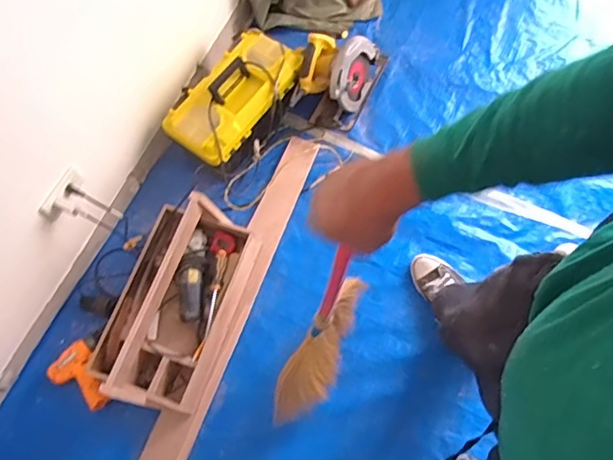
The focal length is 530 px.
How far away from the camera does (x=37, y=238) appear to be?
4.360 feet

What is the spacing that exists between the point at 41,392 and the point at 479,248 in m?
1.169

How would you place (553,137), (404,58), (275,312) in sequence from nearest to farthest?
(553,137), (275,312), (404,58)

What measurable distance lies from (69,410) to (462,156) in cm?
124.2

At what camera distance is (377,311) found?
4.480 ft

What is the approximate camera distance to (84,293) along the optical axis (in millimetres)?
1379

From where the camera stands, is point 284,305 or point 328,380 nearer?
point 328,380

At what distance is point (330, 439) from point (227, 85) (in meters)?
0.927

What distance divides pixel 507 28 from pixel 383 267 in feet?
2.839

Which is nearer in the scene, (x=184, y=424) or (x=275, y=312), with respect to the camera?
(x=184, y=424)

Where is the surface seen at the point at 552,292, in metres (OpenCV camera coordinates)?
(0.217, 0.056, 0.472)

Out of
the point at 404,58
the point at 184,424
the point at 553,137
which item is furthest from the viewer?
the point at 404,58

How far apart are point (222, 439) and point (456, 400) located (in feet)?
1.882

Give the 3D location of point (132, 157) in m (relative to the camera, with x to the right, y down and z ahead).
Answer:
(-0.474, -0.197, 1.453)

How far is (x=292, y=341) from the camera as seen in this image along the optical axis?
1377 millimetres

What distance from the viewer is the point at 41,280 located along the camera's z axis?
4.392 ft

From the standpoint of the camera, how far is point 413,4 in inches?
65.33

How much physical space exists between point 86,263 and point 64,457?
0.474 metres

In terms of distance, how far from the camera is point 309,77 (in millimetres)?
1461

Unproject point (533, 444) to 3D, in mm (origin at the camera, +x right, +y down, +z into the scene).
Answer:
(143, 135, 337)

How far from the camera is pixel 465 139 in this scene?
0.418 meters

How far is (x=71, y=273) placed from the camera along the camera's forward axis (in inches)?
54.40

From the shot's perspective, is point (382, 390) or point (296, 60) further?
point (296, 60)
